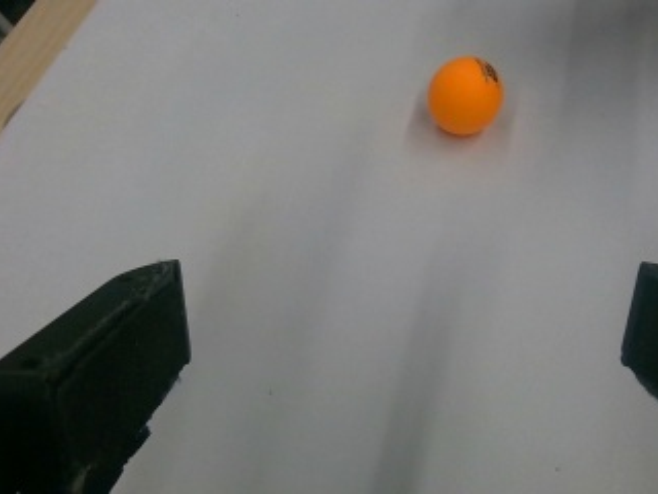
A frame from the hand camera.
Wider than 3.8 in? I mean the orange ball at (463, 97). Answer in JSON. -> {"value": false}
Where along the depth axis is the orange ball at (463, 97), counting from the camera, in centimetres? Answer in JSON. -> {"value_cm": 22.7}
